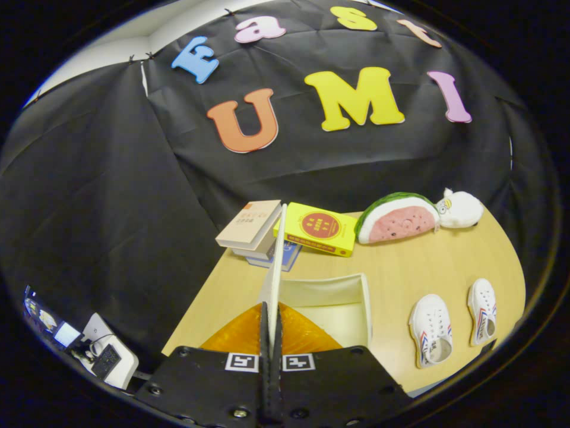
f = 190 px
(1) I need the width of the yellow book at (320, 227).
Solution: roughly 23.5 centimetres
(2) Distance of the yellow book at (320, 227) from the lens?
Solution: roughly 61.7 centimetres
